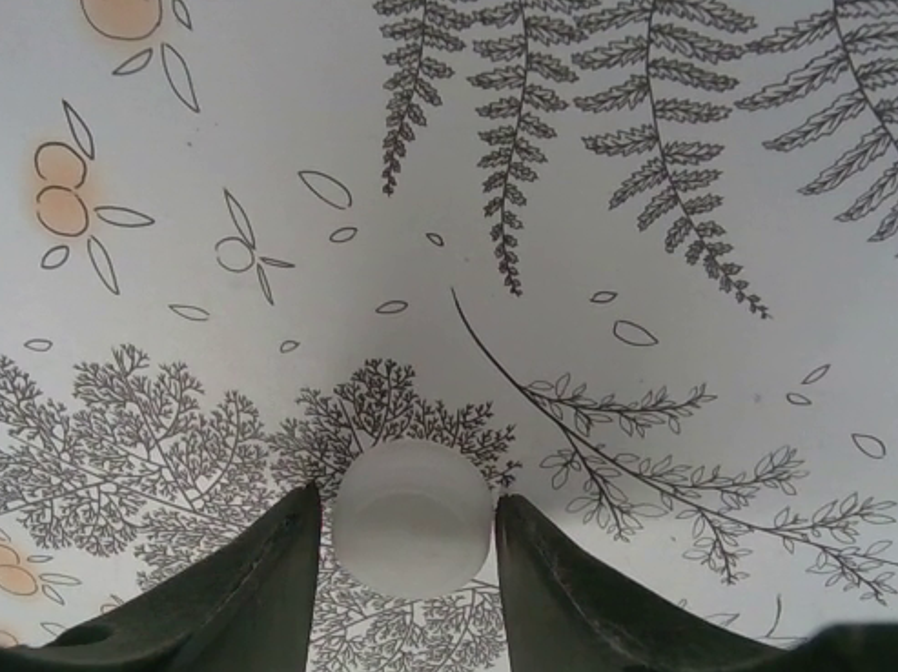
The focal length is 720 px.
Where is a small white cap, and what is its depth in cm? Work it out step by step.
Pixel: (414, 507)
Endpoints: (336, 508), (491, 530)
Size in the image = sqrt((491 - 336)^2 + (530 - 508)^2) = 157 px
True size ≈ 3.0 cm
Distance = focal length * true size / size in the image = 720 * 3.0 / 157 = 13.8 cm
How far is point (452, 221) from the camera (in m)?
0.122
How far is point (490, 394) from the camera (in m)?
0.137
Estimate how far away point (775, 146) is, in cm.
11.1
